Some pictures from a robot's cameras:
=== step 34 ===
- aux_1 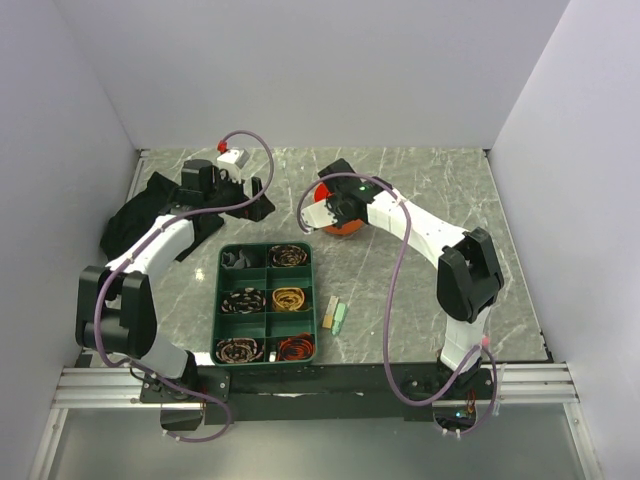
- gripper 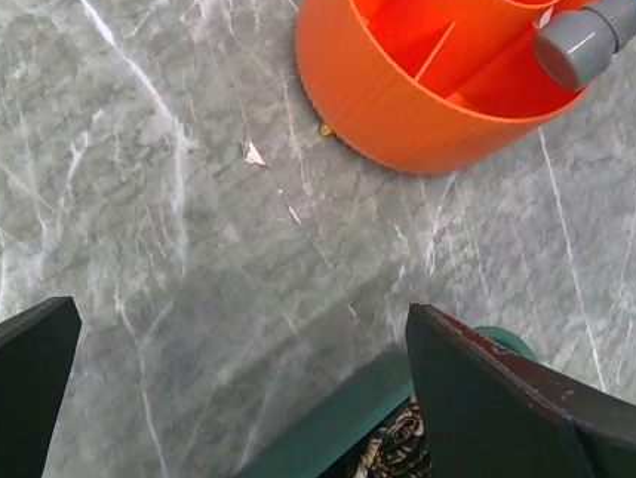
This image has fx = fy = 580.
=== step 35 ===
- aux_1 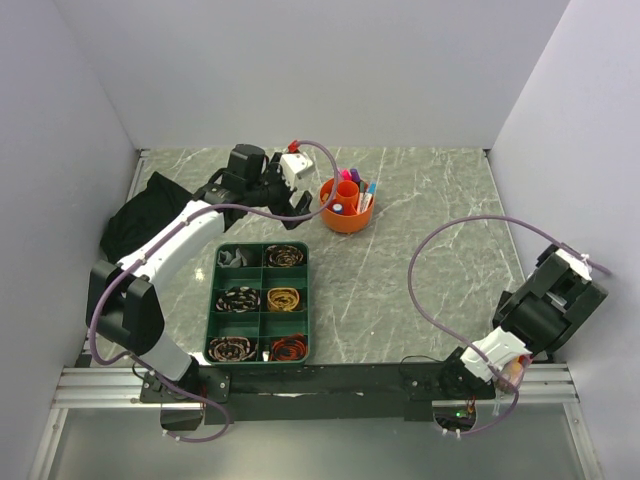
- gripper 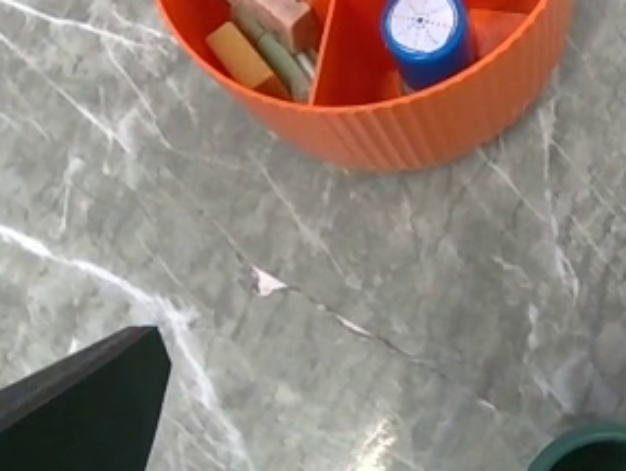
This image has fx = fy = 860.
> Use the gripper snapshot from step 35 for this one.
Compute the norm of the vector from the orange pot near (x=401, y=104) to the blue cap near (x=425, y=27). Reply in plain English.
Around 1.0 inches, point to point.
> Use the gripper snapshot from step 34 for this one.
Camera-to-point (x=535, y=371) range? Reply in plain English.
It's about 4.0 inches away.
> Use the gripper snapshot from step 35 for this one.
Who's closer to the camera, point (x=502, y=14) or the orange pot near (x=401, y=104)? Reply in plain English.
Going with the orange pot near (x=401, y=104).
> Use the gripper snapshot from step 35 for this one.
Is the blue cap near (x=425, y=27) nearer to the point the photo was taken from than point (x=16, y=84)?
yes
